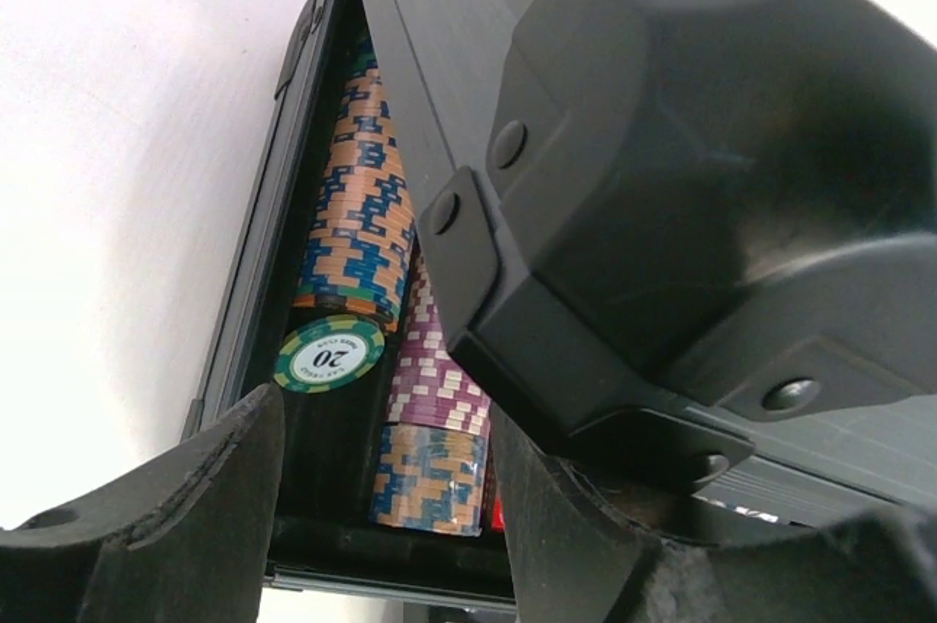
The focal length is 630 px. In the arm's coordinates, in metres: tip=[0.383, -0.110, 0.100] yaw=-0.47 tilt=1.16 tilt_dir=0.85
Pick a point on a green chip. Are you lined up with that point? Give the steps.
Green chip: pixel (332, 351)
Going straight down, the gripper lands at: (386, 399)
Offset right in the picture: about 0.012 m (measured in the arm's xy plane; from this camera angle, the point appears left of the landing spot)
Offset up in the picture: about 0.022 m
Picture right, in the arm's axes = (cos(yaw), sin(yaw)) = (cos(-0.47), sin(-0.47)) = (0.892, -0.453)
Picture up, in the arm's axes = (-sin(yaw), cos(yaw)) = (0.453, 0.892)
Move = offset right * picture right + offset up * picture up = 0.012 * (0.892, -0.453) + 0.022 * (0.453, 0.892) = (0.021, 0.014) m
New position = tip + move = (0.383, -0.110) + (0.021, 0.014) = (0.404, -0.096) m
Distance to move = sqrt(0.021^2 + 0.014^2) = 0.025 m
Lined up (within 0.02 m)? 0.025 >= 0.02, so no
